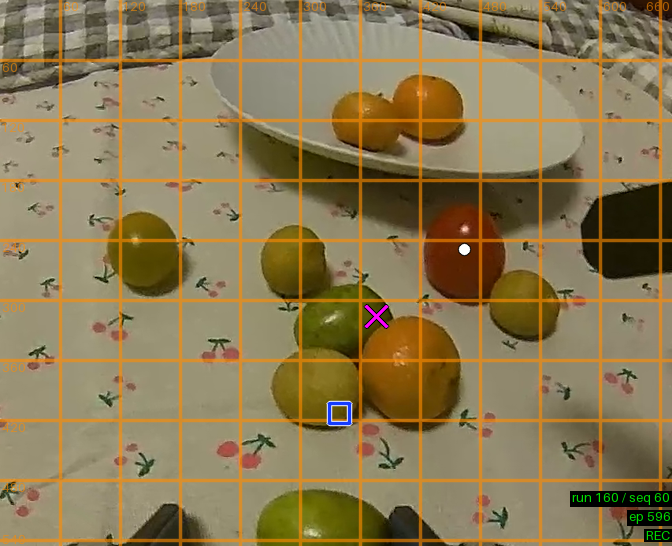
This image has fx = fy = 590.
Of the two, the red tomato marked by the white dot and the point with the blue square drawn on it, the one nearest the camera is the point with the blue square drawn on it.
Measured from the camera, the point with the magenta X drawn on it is 19.9cm away.
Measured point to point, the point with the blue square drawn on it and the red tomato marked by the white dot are 8.9cm apart.
